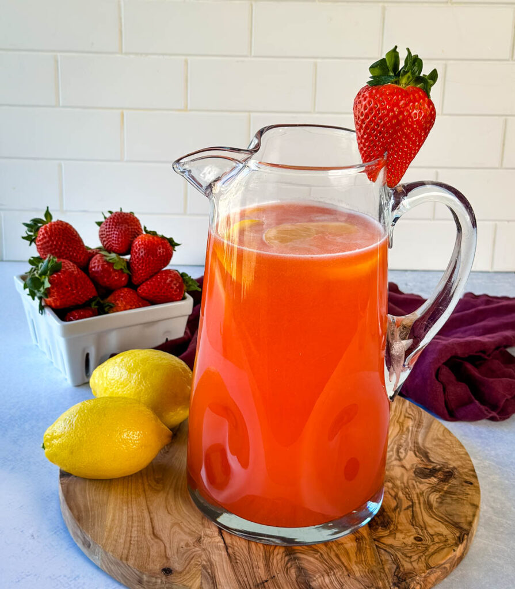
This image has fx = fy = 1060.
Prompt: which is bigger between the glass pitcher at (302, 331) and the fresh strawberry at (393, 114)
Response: glass pitcher

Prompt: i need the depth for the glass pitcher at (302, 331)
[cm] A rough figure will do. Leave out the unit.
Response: 60

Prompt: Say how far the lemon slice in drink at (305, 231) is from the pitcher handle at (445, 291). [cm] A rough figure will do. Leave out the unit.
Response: 11

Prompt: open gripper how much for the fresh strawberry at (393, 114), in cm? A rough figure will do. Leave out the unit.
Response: 5

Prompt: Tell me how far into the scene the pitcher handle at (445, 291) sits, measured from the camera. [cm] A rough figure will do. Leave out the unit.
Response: 66

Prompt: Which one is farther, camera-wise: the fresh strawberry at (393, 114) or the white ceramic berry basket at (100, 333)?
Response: white ceramic berry basket

